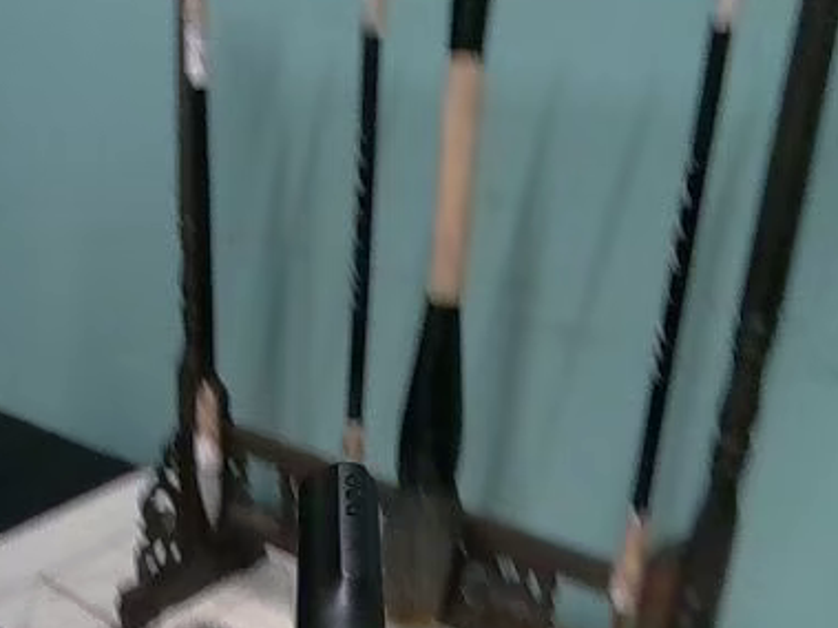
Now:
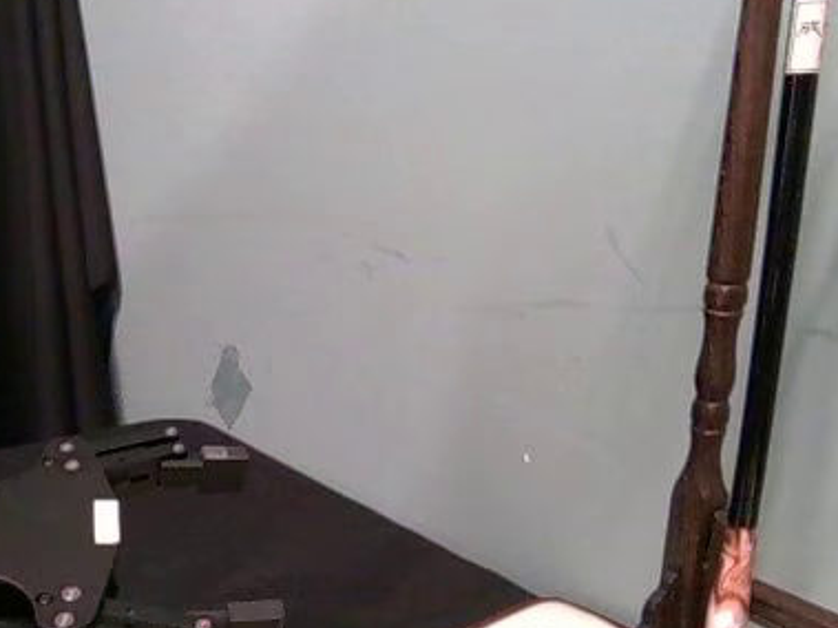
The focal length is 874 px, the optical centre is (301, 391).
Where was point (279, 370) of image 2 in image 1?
out of view
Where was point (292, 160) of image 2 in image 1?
out of view
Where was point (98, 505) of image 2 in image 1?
out of view
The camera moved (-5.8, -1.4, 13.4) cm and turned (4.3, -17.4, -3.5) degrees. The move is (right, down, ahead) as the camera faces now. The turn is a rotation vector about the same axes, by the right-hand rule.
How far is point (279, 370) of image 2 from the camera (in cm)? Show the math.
Same point in image 1: out of view, so can't triangulate
Depth: about 68.0 cm
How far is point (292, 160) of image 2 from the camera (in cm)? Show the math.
Same point in image 1: out of view, so can't triangulate
Depth: about 61.6 cm
